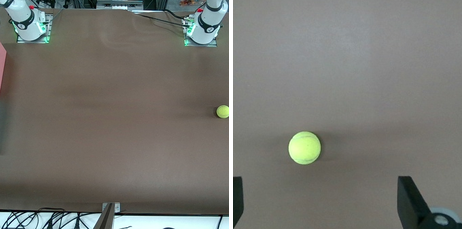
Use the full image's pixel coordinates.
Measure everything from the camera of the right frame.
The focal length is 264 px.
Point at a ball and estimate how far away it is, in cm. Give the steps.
Location: (305, 147)
Edges: (304, 131), (304, 164)
Size in pixels = 164 - 131 = 33 px
Actual size ≈ 6.5 cm
Distance from the camera = focal length · actual size / size in pixels = 264 · 6.5 / 33 = 52.0 cm
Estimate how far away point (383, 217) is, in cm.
56.7
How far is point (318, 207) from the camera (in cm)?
56.6
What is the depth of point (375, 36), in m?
0.550
